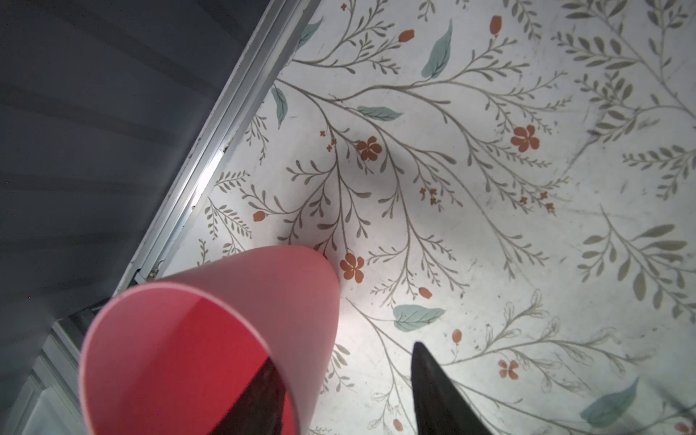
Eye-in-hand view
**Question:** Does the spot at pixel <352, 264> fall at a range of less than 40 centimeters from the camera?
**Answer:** Yes

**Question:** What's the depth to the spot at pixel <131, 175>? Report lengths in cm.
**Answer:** 22.5

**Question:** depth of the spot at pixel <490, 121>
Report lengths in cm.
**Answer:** 14.4

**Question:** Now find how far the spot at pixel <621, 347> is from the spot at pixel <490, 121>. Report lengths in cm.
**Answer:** 13.6

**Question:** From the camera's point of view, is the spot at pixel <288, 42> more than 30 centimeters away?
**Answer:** No

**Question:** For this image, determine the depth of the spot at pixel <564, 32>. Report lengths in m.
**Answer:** 0.133

